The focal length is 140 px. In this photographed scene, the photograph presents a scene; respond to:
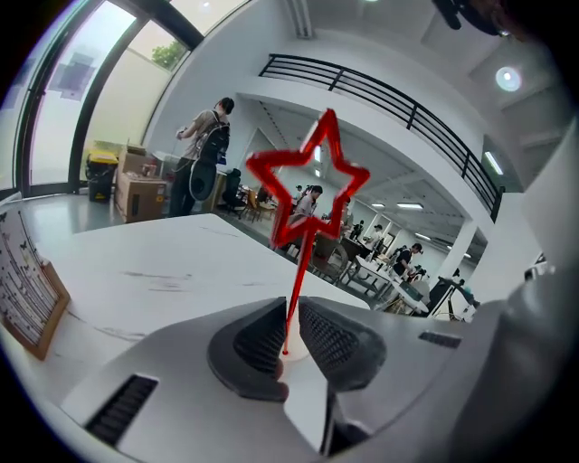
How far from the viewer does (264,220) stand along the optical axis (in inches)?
172.71

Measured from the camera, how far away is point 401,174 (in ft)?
8.752

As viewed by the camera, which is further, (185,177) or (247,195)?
(247,195)

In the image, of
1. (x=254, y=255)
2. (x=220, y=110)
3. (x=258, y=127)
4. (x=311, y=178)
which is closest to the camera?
(x=254, y=255)

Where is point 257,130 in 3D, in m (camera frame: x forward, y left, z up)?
(3.310, 0.970, 2.825)

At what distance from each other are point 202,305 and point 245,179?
15.535 feet

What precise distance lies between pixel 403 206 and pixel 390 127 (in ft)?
9.375

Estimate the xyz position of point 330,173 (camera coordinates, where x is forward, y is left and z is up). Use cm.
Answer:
(453.0, -137.4, 202.5)

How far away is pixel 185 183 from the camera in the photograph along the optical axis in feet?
4.053

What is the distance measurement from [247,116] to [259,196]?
9.767 feet

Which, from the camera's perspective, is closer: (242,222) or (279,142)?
(242,222)

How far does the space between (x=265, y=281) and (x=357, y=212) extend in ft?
18.099

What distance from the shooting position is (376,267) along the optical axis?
2227mm

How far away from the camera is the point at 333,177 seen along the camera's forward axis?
14.972 feet

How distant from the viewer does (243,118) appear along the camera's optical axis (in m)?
2.536

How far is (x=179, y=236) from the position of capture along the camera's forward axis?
30.5 cm

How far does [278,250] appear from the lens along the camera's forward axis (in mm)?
2337

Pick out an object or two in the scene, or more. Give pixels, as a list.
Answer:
- star stick (298, 272)
